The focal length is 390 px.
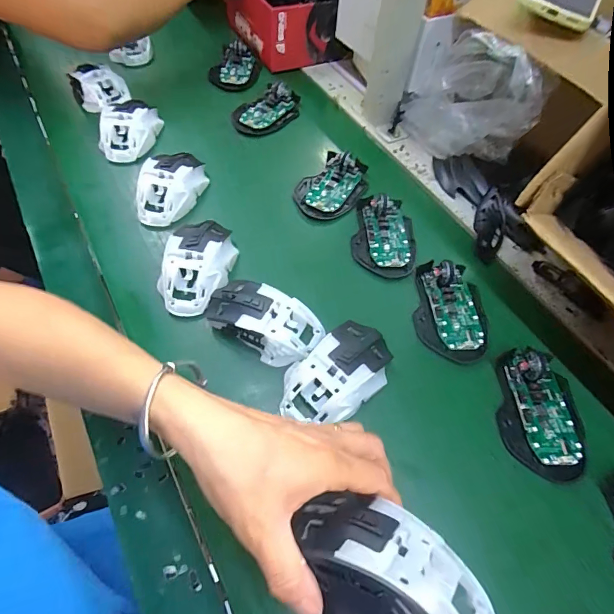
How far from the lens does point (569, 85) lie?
0.43m

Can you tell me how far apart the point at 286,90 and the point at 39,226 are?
1.260 ft

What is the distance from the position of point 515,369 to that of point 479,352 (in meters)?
0.03

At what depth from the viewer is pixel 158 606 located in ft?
0.89

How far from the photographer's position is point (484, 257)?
0.45 metres

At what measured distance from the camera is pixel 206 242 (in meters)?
0.40

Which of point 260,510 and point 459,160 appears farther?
point 459,160

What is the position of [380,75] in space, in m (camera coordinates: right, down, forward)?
(0.100, -0.316, 0.537)

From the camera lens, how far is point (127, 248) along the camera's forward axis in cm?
44.7

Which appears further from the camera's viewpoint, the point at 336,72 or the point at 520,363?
the point at 336,72

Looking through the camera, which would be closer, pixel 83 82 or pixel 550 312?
pixel 550 312

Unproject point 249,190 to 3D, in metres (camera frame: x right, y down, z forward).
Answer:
(-0.073, -0.147, 0.500)

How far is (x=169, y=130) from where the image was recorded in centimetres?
55.5

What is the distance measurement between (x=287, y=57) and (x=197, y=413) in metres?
0.64

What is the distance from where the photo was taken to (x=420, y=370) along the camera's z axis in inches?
14.88

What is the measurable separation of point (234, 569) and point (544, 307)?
391mm

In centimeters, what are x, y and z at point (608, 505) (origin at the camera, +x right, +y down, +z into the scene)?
(24.3, 15.9, 31.7)

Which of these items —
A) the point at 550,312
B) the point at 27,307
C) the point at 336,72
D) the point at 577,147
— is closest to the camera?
the point at 27,307

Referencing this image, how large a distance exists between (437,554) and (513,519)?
0.14m

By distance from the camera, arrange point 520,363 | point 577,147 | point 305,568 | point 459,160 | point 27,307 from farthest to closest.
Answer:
point 459,160 → point 520,363 → point 577,147 → point 27,307 → point 305,568

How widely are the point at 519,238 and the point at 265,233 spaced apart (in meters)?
0.31

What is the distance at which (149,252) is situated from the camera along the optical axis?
437 mm

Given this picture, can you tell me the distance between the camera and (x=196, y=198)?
0.48 m
